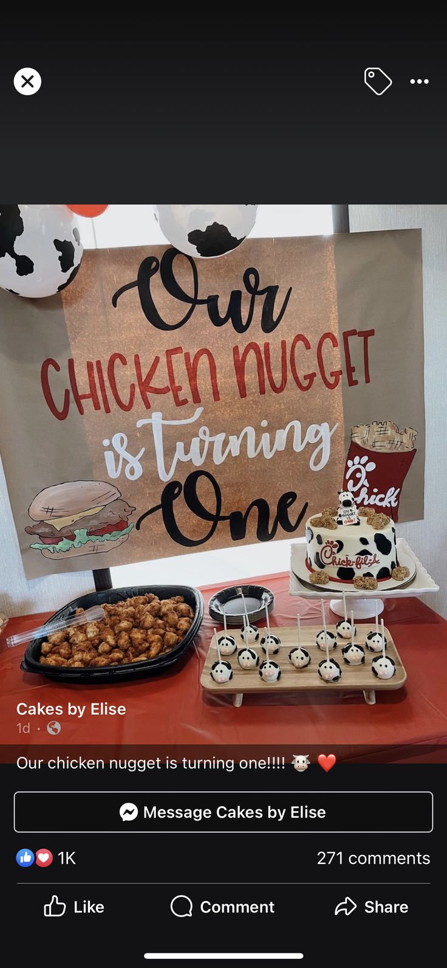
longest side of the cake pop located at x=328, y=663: 0.14 m
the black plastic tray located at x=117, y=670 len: 0.37 m
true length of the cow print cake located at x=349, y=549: 0.21 m
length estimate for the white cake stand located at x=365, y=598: 0.30 m
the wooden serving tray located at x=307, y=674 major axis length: 0.36 m
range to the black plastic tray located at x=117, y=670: 1.29 m
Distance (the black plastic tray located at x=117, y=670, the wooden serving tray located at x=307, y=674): 0.36 m
